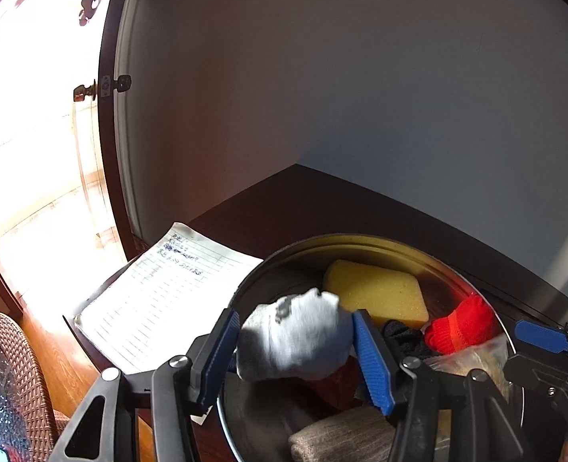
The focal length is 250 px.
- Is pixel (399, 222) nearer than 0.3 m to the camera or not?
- No
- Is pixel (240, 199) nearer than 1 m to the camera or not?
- Yes
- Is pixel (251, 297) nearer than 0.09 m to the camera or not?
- No
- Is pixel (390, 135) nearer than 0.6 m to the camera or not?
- Yes
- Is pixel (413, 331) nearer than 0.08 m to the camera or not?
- No
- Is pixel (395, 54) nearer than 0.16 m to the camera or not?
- No
